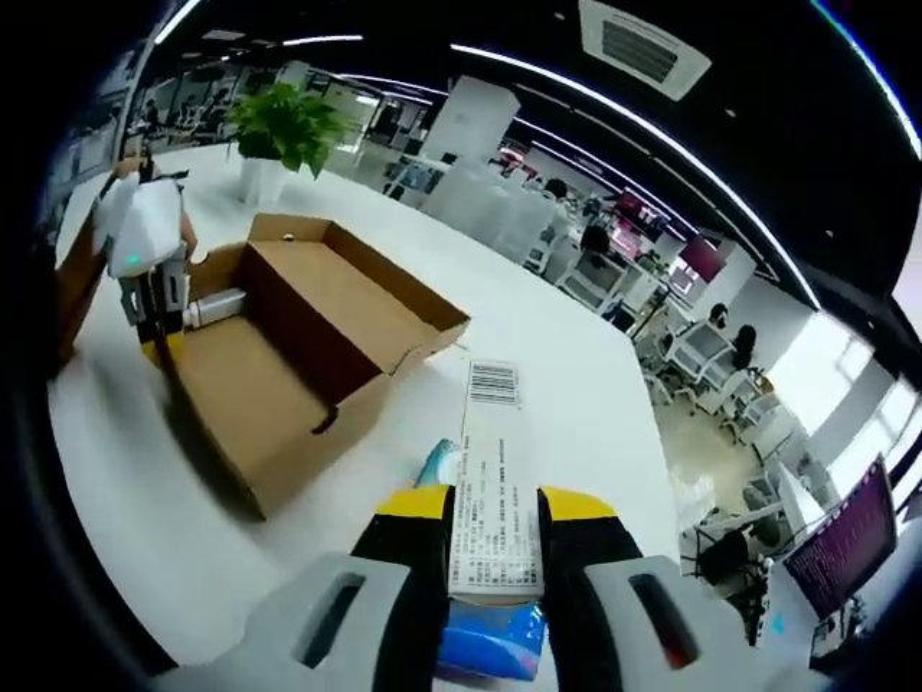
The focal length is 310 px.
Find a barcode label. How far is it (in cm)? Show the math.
Position in the image: (494, 381)
Edges: (470, 381), (518, 385)
Size in the image = √((518 - 470)² + (385 - 381)²) = 48 px
Actual size ≈ 2.2 cm
Depth = focal length · actual size / size in the image = 310 · 2.2 / 48 = 14.2 cm
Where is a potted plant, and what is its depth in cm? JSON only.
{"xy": [290, 129], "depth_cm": 45.9}
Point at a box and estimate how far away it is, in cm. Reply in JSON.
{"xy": [285, 381], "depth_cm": 29.2}
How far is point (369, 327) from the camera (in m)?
0.339
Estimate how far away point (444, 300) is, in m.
0.404
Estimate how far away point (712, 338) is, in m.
2.151
